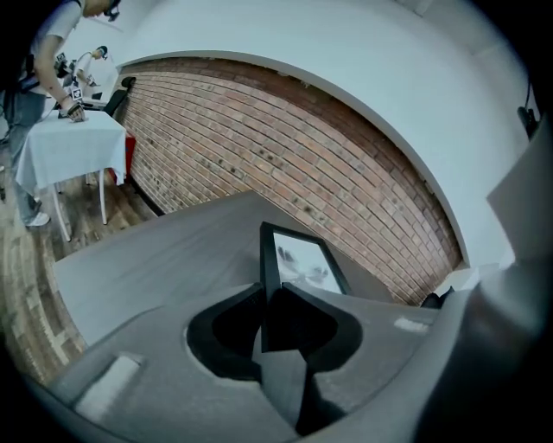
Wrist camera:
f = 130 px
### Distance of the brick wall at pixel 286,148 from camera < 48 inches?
Yes.

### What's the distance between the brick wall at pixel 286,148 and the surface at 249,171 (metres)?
0.256 metres.

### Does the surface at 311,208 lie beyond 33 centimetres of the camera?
Yes.

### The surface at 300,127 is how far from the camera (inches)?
24.5 inches.

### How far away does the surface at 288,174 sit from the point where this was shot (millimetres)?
711 millimetres.

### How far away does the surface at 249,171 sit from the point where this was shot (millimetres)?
755 millimetres.

